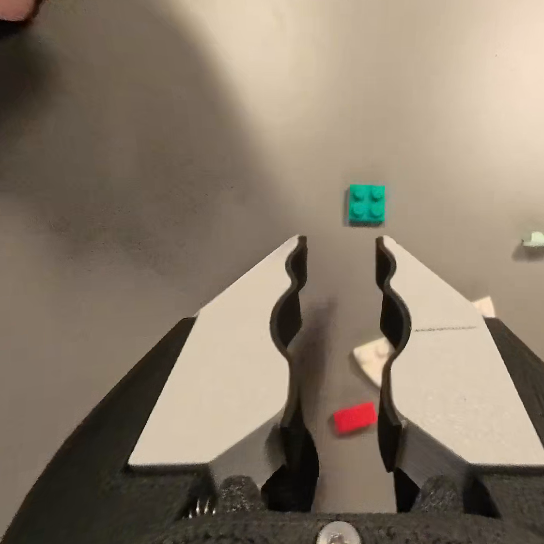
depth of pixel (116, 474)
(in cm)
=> I'd estimate 6.8cm.
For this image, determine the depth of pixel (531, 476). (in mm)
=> Looks like 55mm.
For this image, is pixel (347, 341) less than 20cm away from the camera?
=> yes
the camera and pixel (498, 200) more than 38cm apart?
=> no
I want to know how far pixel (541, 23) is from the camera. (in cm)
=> It's roughly 17.4cm from the lens.
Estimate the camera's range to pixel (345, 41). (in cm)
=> That's 18.8cm.
